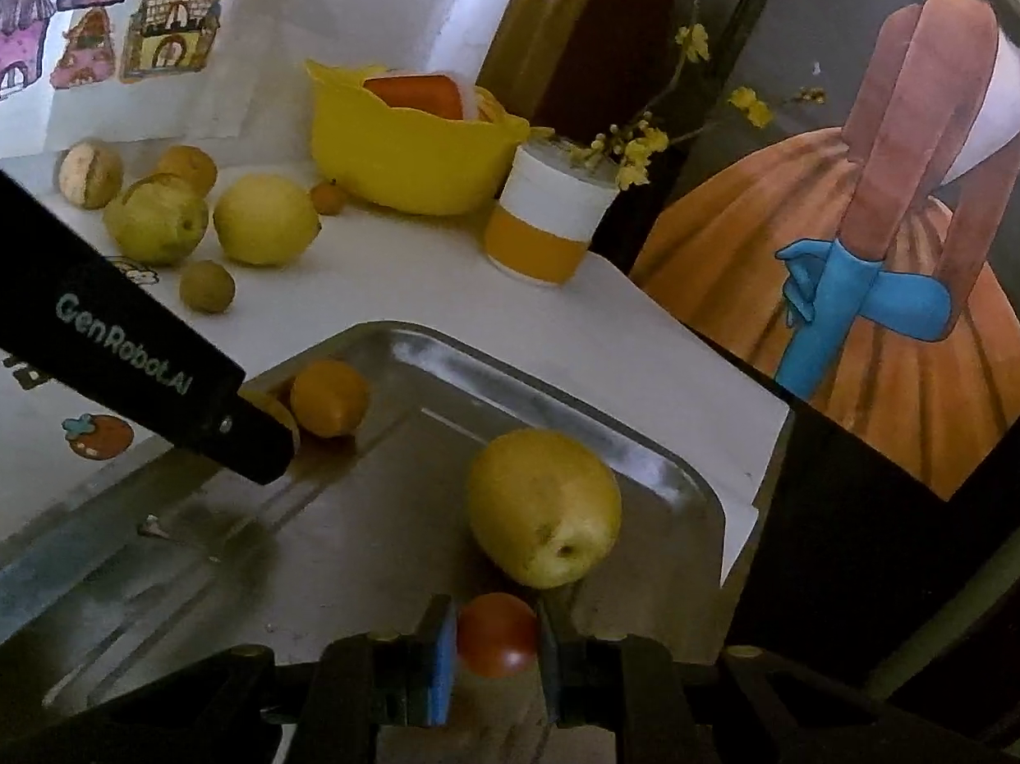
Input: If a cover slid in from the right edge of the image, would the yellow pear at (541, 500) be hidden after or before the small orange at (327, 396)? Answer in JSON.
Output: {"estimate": "before"}
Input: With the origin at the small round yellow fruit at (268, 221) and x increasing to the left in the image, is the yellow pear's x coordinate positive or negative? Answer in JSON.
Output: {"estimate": "negative"}
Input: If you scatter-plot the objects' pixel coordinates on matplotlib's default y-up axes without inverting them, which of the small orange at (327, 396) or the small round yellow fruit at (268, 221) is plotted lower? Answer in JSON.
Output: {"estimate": "the small round yellow fruit"}
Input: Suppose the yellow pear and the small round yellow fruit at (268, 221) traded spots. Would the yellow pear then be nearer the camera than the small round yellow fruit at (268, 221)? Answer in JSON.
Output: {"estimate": "no"}
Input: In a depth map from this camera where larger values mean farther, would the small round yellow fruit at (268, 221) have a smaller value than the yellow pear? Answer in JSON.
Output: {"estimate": "no"}
